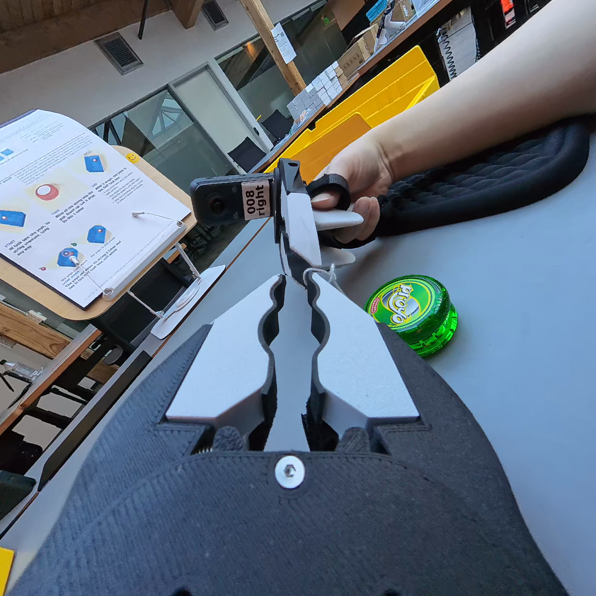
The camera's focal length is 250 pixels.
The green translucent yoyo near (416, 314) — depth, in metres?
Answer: 0.150 metres
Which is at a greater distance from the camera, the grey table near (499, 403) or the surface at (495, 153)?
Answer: the surface at (495, 153)
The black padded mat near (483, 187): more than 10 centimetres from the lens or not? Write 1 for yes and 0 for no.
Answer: 1
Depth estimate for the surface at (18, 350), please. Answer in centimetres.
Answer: 278.6 centimetres
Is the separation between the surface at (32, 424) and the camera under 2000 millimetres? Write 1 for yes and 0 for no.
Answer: 0
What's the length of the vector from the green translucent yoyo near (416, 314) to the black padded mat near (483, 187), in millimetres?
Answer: 142 millimetres
